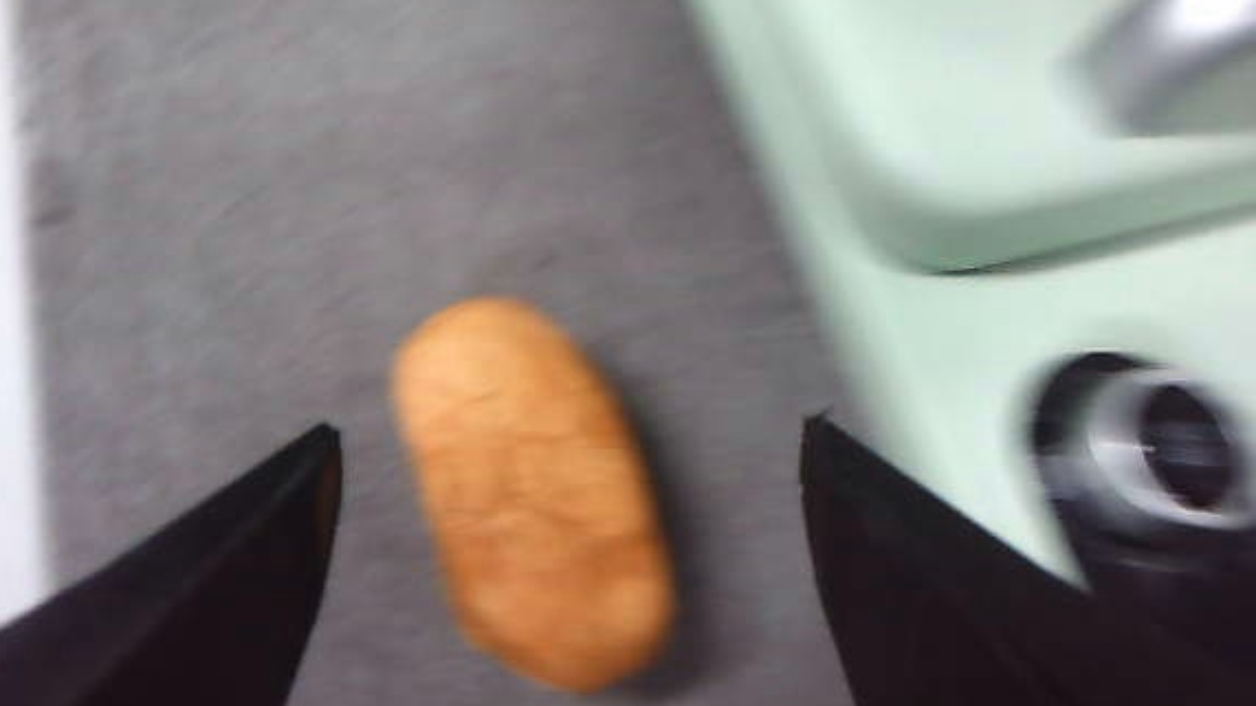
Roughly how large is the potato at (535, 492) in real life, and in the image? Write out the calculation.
Actual size ≈ 9.0 cm
Opposite edges: (481, 300), (591, 689)
Apparent size = √((591 - 481)² + (689 - 300)²) = 404 px
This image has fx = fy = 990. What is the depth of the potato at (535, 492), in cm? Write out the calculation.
Distance = focal length · actual size / apparent size = 990 · 9.0 / 404 = 22.1 cm
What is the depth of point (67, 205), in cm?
29.6
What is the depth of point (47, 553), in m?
0.253
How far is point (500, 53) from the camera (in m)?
0.329
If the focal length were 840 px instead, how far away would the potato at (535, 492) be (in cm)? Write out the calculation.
Distance = focal length · actual size / apparent size = 840 · 9.0 / 404 = 18.7 cm
